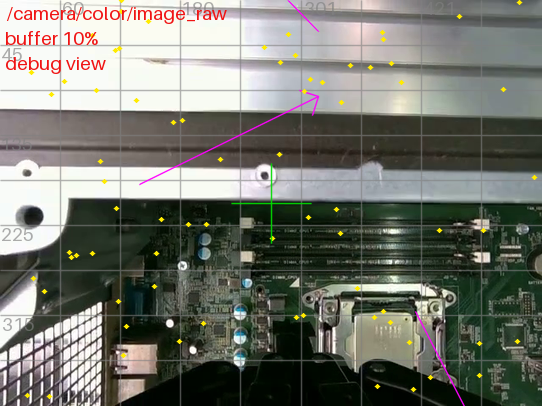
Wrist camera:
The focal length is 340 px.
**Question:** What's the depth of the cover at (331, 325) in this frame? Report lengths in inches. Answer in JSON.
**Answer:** {"result_in": 8.5}

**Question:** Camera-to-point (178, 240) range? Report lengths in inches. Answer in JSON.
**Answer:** {"result_in": 8.6}

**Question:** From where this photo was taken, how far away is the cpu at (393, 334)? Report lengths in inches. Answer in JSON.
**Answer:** {"result_in": 8.3}

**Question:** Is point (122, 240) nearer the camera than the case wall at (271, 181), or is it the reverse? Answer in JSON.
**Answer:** {"result": "case wall at (271, 181)"}

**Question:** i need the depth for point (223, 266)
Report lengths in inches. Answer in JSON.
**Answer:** {"result_in": 8.5}

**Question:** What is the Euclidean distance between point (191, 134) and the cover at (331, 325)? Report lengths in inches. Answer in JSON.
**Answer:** {"result_in": 7.1}

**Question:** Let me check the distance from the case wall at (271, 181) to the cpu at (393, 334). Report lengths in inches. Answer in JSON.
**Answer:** {"result_in": 7.2}

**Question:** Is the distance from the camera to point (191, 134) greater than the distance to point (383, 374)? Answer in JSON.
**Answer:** {"result": false}

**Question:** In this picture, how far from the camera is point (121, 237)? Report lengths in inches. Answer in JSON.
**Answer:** {"result_in": 5.4}

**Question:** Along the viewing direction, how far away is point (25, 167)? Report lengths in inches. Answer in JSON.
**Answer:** {"result_in": 2.7}

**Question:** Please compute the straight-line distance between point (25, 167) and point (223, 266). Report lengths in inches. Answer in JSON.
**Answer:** {"result_in": 6.1}

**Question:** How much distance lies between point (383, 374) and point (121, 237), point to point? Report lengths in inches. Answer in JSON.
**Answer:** {"result_in": 4.3}

